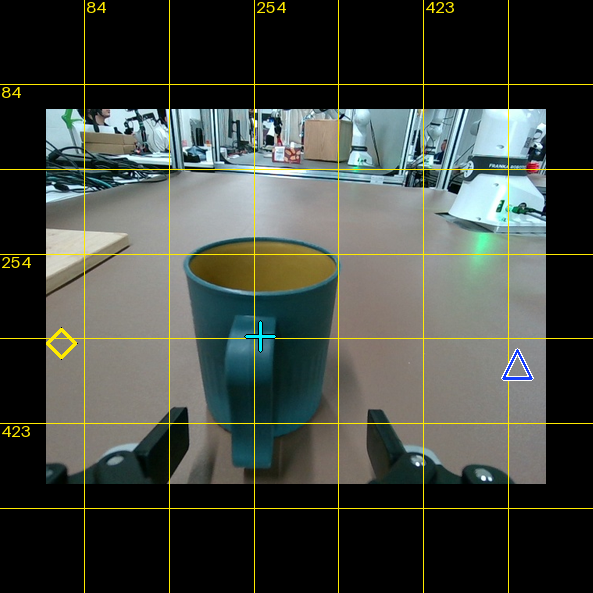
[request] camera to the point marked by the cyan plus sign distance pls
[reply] It's roughly 0.120 metres from the lens.
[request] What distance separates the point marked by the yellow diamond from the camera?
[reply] Depth: 0.236 metres.
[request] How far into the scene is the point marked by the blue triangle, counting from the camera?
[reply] 0.245 metres from the camera.
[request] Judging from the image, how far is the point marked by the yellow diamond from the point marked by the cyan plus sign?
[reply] Best guess: 0.208 metres.
